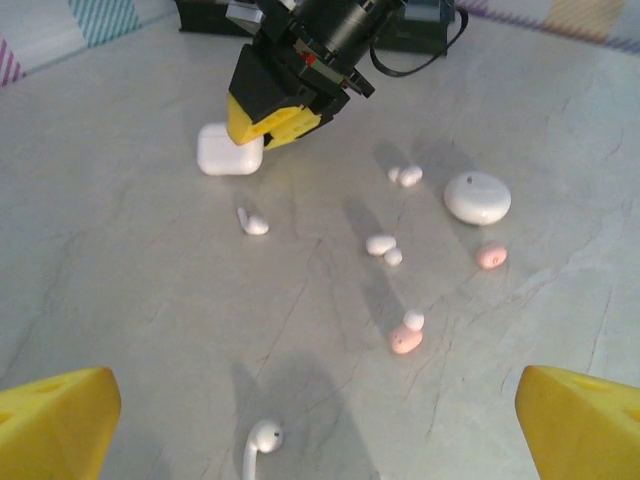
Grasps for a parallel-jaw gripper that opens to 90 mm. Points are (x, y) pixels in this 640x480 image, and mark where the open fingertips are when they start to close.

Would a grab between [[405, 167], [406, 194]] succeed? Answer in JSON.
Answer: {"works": true}

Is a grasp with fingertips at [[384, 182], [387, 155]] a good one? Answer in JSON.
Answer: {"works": false, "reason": "slips"}

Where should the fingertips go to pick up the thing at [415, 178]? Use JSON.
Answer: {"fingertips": [[399, 158], [414, 203]]}

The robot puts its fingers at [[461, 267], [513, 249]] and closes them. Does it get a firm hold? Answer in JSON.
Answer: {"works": true}

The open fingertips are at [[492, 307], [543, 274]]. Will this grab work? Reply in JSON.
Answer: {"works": false, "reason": "misses"}

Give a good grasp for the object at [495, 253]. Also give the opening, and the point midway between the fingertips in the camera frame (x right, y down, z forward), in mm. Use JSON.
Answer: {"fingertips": [[462, 246], [516, 272]], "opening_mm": 40, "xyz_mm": [123, 13, 277]}

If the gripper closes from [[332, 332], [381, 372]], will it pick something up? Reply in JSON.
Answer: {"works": false, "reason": "misses"}

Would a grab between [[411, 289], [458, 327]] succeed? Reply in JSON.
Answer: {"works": false, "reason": "misses"}

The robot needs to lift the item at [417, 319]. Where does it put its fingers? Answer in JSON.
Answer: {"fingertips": [[382, 320], [431, 359]]}

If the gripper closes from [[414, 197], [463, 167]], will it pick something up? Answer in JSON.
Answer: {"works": false, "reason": "misses"}

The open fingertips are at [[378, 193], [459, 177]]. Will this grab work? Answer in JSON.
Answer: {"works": false, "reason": "slips"}

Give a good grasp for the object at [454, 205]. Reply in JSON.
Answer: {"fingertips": [[430, 189], [519, 220]]}

